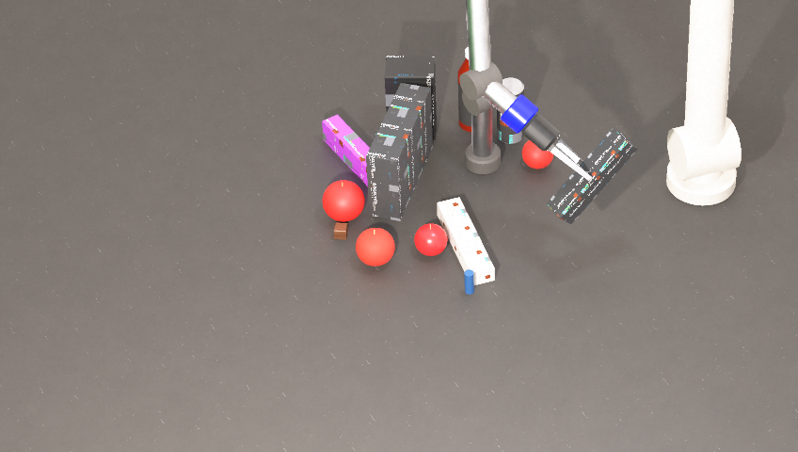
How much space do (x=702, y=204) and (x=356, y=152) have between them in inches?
26.67

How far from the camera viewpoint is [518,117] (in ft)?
12.318

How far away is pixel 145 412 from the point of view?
12.062 ft

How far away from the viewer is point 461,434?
3.616 m

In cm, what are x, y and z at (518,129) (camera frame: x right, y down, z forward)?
(21.6, -17.4, 376.4)

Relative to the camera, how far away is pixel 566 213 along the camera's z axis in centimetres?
377.3

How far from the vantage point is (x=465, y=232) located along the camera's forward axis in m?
3.926

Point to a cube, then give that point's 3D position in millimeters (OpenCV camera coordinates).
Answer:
[341,231], at (-110, 10, 3958)

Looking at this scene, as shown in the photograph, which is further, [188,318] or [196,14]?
[196,14]

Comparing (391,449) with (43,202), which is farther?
(43,202)

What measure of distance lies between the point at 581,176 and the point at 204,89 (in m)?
0.925

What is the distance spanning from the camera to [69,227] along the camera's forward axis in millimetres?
4024

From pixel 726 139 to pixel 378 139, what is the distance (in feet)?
2.154

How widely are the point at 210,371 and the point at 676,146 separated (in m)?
0.987

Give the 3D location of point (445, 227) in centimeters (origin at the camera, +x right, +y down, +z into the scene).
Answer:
(8.9, 0.3, 396.6)

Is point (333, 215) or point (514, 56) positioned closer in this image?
point (333, 215)

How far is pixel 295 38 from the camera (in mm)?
4419

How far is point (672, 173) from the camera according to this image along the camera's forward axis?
13.205 feet
